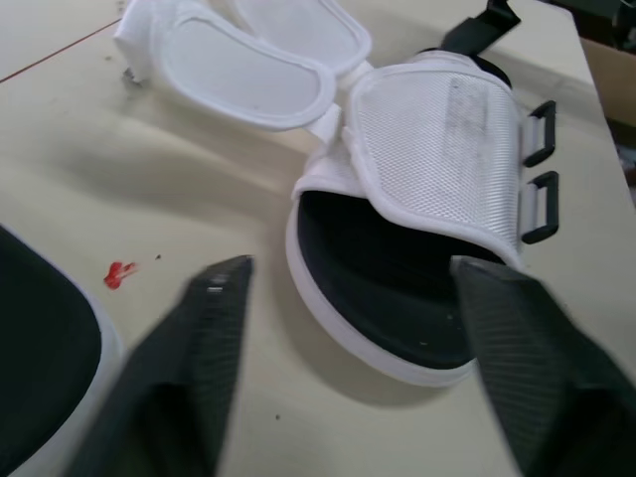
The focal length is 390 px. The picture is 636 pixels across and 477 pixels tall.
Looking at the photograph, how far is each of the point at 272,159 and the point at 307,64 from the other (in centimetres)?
4.9

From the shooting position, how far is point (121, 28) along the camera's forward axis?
15.2 centimetres

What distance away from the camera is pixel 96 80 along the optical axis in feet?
0.69

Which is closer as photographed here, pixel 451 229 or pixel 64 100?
pixel 451 229

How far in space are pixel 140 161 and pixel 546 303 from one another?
17.2 centimetres

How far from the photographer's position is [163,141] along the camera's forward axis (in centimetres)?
19.2

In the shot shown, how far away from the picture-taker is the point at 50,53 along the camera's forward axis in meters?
0.21

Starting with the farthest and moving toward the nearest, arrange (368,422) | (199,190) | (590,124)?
(590,124), (199,190), (368,422)

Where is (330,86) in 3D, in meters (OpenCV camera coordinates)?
(0.005, -0.065, 0.165)

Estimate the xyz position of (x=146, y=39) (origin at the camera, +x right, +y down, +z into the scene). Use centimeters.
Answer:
(-6.9, -8.1, 15.5)

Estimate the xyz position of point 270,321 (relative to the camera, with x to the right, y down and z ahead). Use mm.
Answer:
(-17, 29, 141)

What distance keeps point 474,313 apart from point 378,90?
117 mm

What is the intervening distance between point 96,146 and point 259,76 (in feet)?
0.28

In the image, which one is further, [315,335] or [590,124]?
[590,124]

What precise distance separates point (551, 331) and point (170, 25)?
6.72 inches

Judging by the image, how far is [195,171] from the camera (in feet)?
0.60

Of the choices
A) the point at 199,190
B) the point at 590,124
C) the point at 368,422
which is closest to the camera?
the point at 368,422

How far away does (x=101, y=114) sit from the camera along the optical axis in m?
0.20

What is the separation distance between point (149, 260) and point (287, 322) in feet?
0.19

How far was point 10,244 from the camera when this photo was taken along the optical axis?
12.0cm

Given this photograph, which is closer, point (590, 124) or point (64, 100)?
point (64, 100)

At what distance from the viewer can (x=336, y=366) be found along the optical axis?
135 millimetres

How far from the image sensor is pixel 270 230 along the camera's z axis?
168 mm
